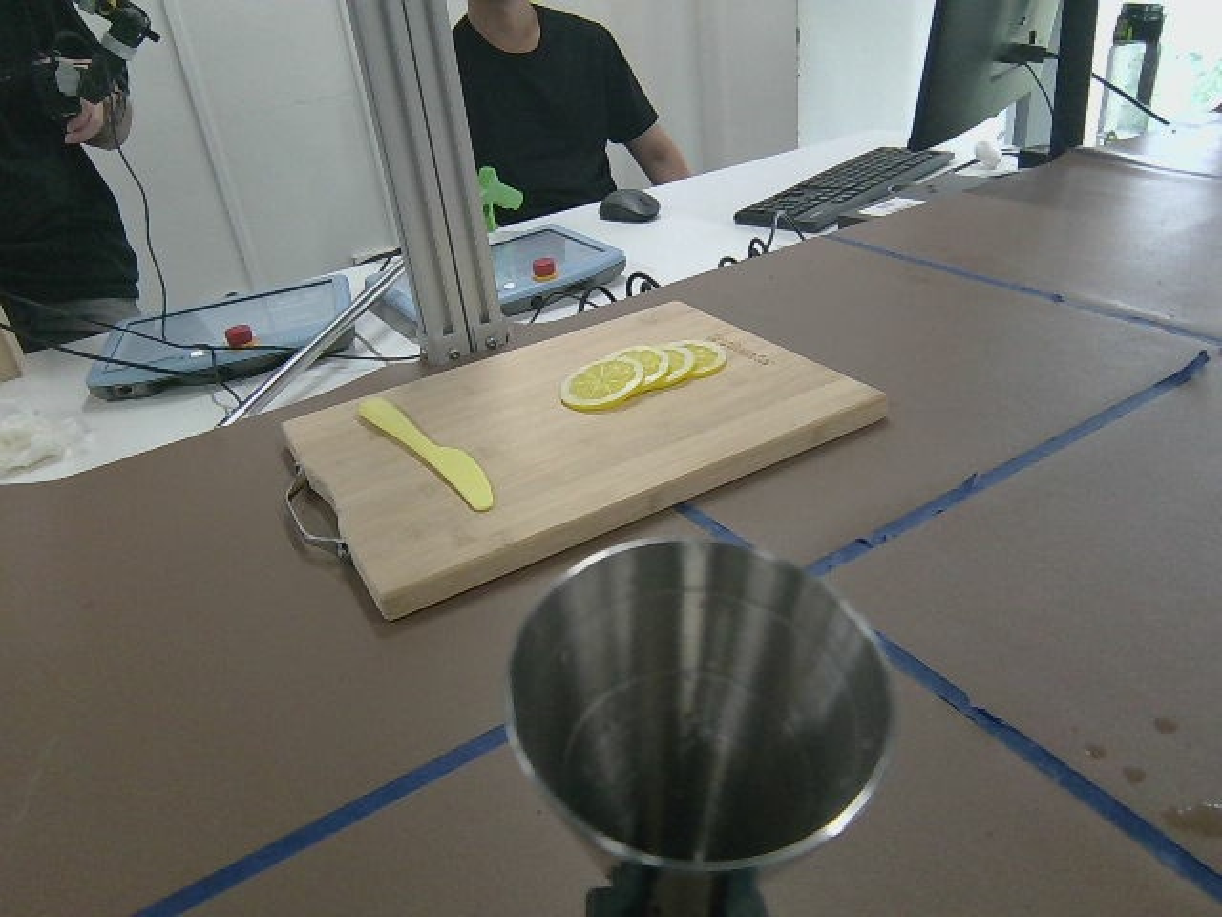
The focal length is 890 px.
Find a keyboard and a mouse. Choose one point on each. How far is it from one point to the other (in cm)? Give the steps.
Keyboard: at (871, 176), depth ≈ 139.5 cm
Mouse: at (631, 205), depth ≈ 139.5 cm
Offset across the image ≈ 38.1 cm
Depth offset = 139.5 - 139.5 = 0.0 cm
Total distance = √(offset across the image² + depth offset²) = √(38.1² + 0.0²) = 38.1 cm
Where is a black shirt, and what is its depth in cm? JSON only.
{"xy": [545, 106], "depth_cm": 179.3}
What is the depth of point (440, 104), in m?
0.620
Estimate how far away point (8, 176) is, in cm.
123.6
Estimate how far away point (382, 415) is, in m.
0.586
